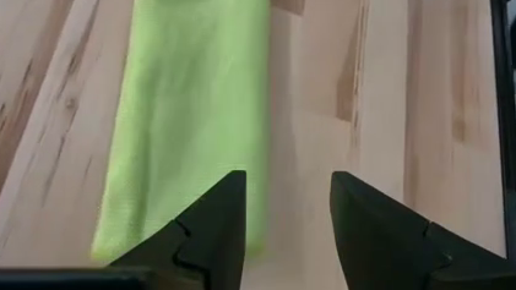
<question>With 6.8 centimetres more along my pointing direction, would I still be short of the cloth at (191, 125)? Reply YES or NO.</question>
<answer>YES.</answer>
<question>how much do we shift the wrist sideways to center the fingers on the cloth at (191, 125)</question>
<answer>Left: 47 millimetres.</answer>
